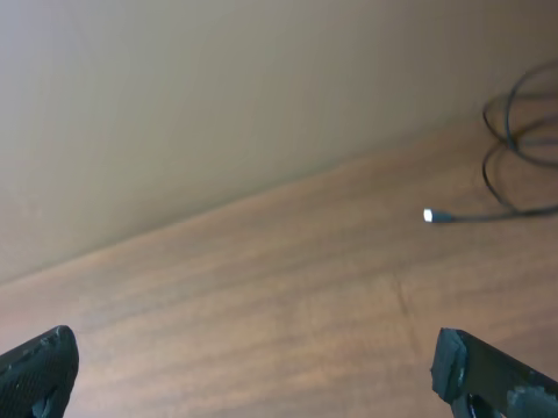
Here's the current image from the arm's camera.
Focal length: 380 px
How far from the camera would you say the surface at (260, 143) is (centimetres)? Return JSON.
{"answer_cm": 61.6}
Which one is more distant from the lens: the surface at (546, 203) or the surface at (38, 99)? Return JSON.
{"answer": "surface at (38, 99)"}
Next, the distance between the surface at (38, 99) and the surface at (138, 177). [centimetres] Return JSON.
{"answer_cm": 19.1}
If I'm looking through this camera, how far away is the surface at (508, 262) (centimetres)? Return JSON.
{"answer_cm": 32.5}
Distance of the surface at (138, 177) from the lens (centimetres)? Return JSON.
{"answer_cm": 63.3}
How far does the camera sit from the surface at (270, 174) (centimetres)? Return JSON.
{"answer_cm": 64.2}
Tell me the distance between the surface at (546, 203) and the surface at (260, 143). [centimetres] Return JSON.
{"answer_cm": 39.1}
